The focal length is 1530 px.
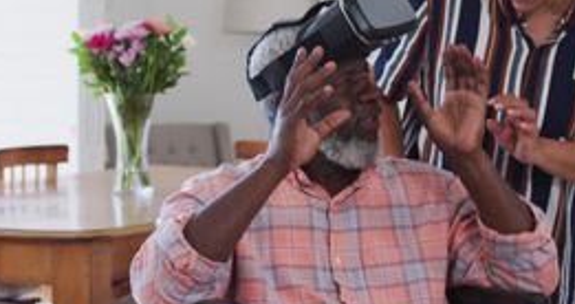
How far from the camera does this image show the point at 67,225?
3551 millimetres

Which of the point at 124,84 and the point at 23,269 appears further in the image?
the point at 124,84

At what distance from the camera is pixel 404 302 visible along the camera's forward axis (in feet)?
7.55

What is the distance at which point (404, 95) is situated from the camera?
255cm

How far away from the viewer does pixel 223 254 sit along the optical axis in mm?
2152

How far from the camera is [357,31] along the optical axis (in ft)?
6.66

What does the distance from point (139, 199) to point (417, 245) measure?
6.30 feet

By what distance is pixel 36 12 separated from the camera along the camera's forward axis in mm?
6176

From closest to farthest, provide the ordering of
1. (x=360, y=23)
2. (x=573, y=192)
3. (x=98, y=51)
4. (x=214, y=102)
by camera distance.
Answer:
(x=360, y=23)
(x=573, y=192)
(x=98, y=51)
(x=214, y=102)

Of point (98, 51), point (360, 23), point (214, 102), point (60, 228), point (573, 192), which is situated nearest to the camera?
point (360, 23)

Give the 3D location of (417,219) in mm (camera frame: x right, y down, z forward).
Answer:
(200, 104, 2360)

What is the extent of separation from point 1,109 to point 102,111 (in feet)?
1.61

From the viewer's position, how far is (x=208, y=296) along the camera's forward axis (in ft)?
7.24

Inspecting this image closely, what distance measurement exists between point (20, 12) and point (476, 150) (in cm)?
423

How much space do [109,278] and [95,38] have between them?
2.74 ft

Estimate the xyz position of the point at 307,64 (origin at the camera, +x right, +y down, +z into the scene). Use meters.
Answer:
(0.03, -0.12, 2.06)

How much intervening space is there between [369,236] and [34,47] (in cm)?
407

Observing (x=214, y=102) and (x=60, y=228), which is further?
(x=214, y=102)

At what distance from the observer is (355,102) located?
2.25m

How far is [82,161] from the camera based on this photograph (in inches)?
248

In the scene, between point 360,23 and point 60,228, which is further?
point 60,228

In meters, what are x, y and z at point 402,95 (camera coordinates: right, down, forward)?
(0.19, -0.09, 2.54)

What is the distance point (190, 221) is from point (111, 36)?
2043 millimetres
